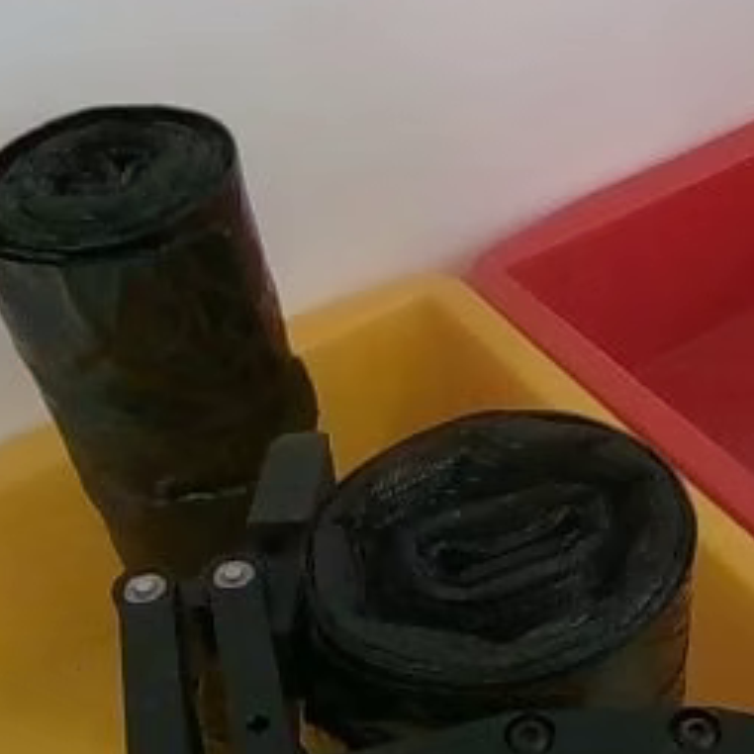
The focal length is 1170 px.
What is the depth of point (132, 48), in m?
0.26
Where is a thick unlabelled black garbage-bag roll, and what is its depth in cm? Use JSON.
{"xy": [506, 559], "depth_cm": 13.7}
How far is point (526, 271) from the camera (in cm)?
34.6
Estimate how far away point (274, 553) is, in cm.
15.5
